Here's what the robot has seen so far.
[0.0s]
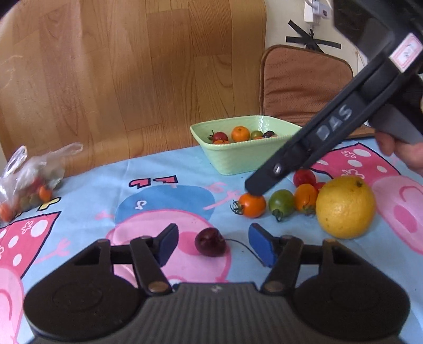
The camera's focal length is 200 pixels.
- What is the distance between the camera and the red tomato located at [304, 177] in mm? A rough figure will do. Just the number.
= 232
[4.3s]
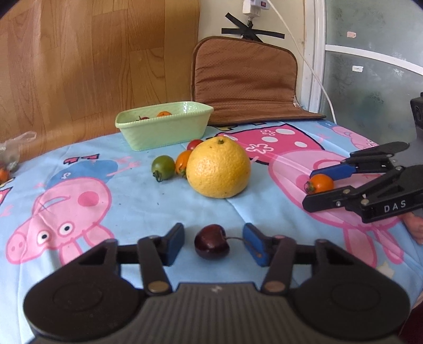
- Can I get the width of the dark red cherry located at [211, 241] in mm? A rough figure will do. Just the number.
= 25
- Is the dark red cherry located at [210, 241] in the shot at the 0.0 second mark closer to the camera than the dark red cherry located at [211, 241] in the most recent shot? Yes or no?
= no
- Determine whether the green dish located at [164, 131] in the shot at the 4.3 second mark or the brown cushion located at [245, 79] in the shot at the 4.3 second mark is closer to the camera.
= green dish
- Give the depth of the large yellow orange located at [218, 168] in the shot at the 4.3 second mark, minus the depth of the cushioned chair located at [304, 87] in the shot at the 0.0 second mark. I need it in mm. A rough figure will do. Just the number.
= -281
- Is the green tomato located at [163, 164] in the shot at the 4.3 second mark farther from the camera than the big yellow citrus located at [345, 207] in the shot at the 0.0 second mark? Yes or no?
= yes
